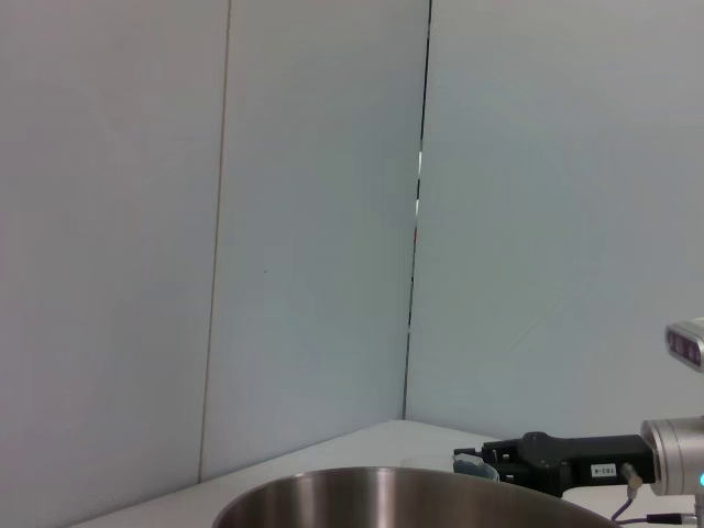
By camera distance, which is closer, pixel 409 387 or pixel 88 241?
pixel 88 241

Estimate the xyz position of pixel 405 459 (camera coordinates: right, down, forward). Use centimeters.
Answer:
(7.1, 22.5, 78.3)

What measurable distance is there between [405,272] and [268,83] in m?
0.391

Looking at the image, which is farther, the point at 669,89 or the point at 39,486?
the point at 669,89

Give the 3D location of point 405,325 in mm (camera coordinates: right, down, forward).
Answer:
(92, 89, 1016)

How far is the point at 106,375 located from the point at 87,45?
27.1cm

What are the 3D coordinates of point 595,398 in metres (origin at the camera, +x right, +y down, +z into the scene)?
(0.326, 0.172, 0.877)

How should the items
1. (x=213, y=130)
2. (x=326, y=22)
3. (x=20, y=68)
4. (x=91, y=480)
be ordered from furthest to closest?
(x=326, y=22) → (x=213, y=130) → (x=91, y=480) → (x=20, y=68)

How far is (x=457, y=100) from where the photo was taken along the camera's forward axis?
1.024m

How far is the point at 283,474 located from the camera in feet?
2.303

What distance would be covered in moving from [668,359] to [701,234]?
0.158m

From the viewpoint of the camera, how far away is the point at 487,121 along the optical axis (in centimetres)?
99.3

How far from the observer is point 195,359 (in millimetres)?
653

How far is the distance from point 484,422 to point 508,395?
0.053 metres

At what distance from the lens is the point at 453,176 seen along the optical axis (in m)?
1.014

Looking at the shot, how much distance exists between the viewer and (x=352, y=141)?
2.882ft

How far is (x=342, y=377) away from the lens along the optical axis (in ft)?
2.867

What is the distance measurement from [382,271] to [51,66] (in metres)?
0.540

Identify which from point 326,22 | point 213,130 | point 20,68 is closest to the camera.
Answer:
point 20,68

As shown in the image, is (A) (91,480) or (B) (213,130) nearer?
(A) (91,480)

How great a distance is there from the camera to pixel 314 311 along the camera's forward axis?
0.816 meters

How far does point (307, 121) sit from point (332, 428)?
1.263 ft

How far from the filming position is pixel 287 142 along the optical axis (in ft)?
2.506
